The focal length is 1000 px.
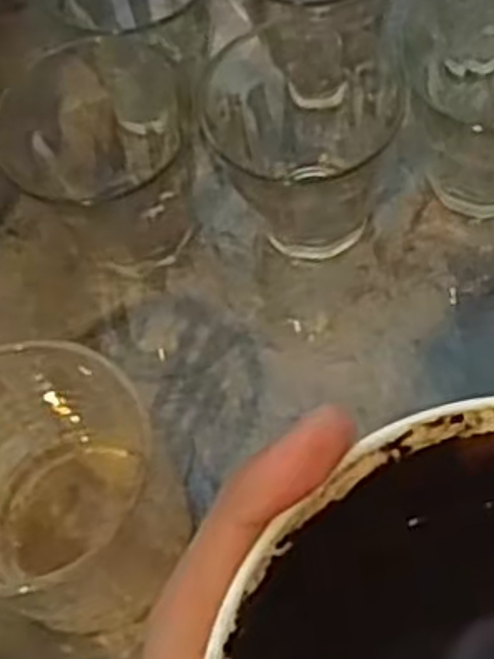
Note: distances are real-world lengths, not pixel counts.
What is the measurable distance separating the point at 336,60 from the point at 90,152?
11.9cm

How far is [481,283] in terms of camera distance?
16.71 inches

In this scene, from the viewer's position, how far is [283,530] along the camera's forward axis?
0.18 metres

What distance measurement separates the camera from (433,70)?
446 mm

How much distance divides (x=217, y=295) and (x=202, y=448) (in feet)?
0.23

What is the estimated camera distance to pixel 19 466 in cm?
40.7

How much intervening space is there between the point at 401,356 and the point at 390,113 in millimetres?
113

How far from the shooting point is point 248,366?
423mm

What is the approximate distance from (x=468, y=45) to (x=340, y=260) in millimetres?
115

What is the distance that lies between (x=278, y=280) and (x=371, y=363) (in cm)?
5.8

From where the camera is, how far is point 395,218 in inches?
17.54

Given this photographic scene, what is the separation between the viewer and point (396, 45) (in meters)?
0.44

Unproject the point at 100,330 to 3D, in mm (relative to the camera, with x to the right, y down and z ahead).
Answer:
(-63, 0, 444)

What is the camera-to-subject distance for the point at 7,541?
1.300 feet

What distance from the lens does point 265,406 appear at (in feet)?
1.36

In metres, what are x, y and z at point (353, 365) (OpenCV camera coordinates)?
(0.045, 0.015, 0.416)

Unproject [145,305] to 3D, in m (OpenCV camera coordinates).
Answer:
(-0.043, -0.011, 0.440)

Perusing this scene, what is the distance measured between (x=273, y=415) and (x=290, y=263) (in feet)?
0.24
